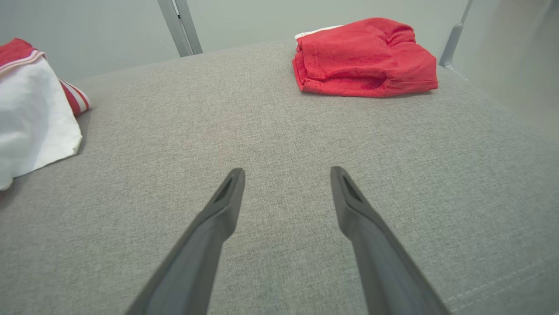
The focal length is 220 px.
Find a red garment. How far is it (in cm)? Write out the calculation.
Position in the image: (360, 59)
Edges: (294, 68), (427, 51)
Apparent span = √((427 - 294)² + (68 - 51)²) = 134 px
Actual span ≈ 16.1 cm
Depth = focal length · actual span / apparent span = 220 · 16.1 / 134 = 26.4 cm
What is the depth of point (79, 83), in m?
0.364
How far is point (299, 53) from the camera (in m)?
0.286
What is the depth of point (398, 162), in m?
0.185
